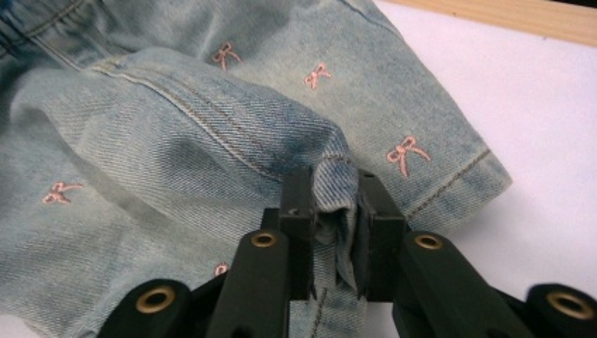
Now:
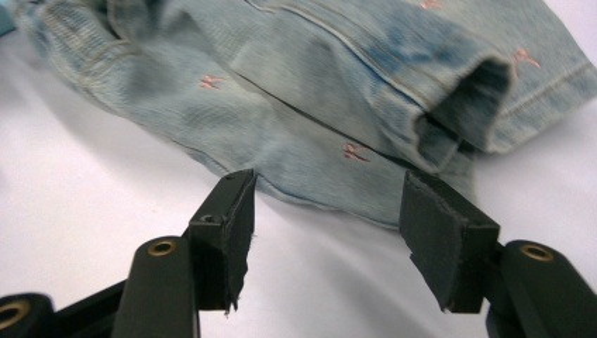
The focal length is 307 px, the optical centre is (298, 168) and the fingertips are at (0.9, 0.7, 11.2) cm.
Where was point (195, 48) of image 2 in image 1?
[50, 145]
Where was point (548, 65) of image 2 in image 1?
[438, 158]
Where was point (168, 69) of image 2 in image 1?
[10, 178]
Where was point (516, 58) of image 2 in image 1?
[404, 149]
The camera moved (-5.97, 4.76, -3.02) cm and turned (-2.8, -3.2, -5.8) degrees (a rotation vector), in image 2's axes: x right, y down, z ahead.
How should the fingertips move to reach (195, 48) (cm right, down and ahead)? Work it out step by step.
Match in image 1: (50, 145)
Lens distortion: small
With the camera's turn undone = (50, 145) rotated by (2.8, 3.2, 5.8) degrees = (80, 108)
Shift in x = 80 − 195 = -115 px
Pixels from centre = 80 − 298 = -218 px
Depth = (focal length × move right − pixels from centre × move ahead) ÷ shift = (307 × (-5.97) − (-218) × (-3.02)) ÷ (-115) = (-1832.79 − 658.36) ÷ (-115) = -2491.15 ÷ (-115) = 21.7 cm
Right of the camera = (x − centre x) × depth ÷ focal length = (195 − 298) × 21.7 ÷ 307 = -7.3 cm
Down from the camera = (y − centre y) × depth ÷ focal length = (48 − 168) × 21.7 ÷ 307 = -8.5 cm
From the fingertips = (right, down, depth) − fingertips = (-7.3, -8.5, 21.7) − (0.9, 0.7, 11.2) = (-8.2, -9.2, 10.5) cm
Between the fingers? no
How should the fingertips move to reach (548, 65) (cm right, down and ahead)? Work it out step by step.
Match in image 1: (438, 158)
Lens distortion: small
With the camera's turn undone = (438, 158) rotated by (2.8, 3.2, 5.8) degrees = (461, 158)
Shift in y = 158 − 65 = 93 px
Pixels from centre = 158 − 168 = -10 px
Depth = (focal length × move down − pixels from centre × move ahead) ÷ shift = (307 × 4.76 − (-10) × (-3.02)) ÷ 93 = (1461.32 − 30.2) ÷ 93 = 1431.12 ÷ 93 = 15.4 cm
Right of the camera ≈ 12.7 cm
Down from the camera ≈ -5.2 cm
From the fingertips = (right, down, depth) − fingertips = (12.7, -5.2, 15.4) − (0.9, 0.7, 11.2) = (11.8, -5.9, 4.2) cm
Between the fingers? no
